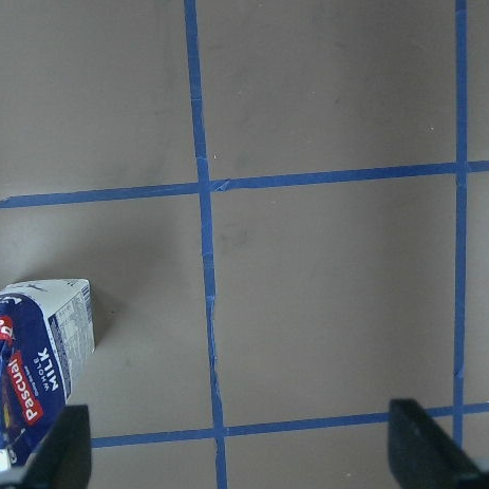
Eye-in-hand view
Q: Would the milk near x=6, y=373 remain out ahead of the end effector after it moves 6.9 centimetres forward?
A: yes
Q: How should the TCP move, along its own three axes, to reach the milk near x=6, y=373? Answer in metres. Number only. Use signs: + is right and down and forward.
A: [-0.121, 0.033, 0.115]
